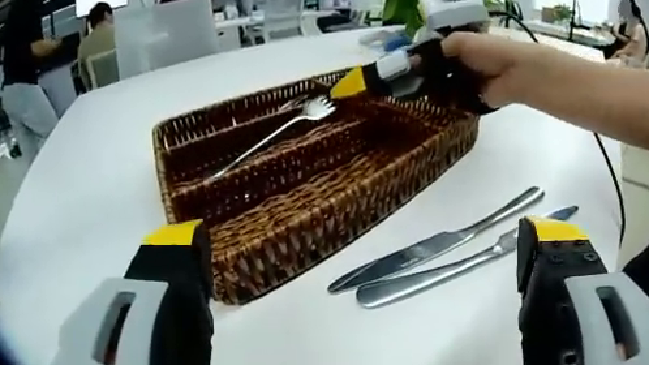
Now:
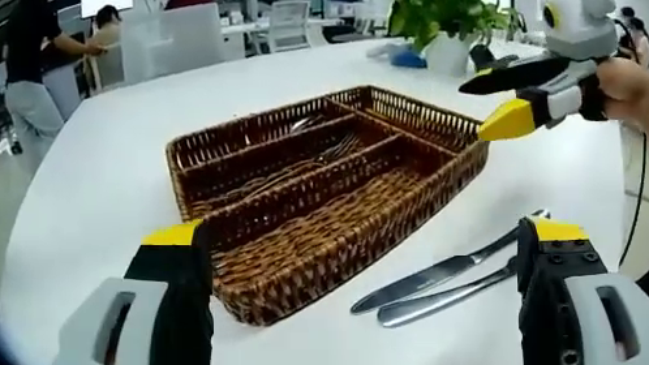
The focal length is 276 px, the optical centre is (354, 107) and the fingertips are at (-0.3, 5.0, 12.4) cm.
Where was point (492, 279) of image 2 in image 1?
[482, 257]
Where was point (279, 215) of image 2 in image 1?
[260, 192]
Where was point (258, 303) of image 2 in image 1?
[229, 277]
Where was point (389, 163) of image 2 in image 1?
[374, 140]
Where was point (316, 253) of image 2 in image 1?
[288, 224]
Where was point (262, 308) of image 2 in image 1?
[235, 284]
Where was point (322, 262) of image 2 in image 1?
[296, 235]
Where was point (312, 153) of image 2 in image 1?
[297, 132]
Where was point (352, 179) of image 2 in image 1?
[336, 156]
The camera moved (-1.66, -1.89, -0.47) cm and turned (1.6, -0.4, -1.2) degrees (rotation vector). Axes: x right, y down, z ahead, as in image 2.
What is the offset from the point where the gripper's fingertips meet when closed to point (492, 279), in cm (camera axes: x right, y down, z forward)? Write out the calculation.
Match in image 1: (482, 257)
Lens distortion: too large to triangulate
Depth by eye: about 17.4 cm
Right of the camera: about 11.4 cm
Down from the camera: about 14.2 cm
Offset = (right, down, depth) - fingertips = (11.4, 14.2, 17.4) - (-0.3, 5.0, 12.4) = (11.7, 9.2, 5.0) cm
Would closing now pinch that exact spot? no
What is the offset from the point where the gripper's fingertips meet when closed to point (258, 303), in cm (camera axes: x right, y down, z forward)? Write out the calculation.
Match in image 1: (229, 277)
Lens distortion: too large to triangulate
Depth by eye: about 13.4 cm
Right of the camera: about -6.1 cm
Down from the camera: about 12.4 cm
Offset = (right, down, depth) - fingertips = (-6.1, 12.4, 13.4) - (-0.3, 5.0, 12.4) = (-5.8, 7.4, 1.0) cm
Would closing now pinch that exact spot? no
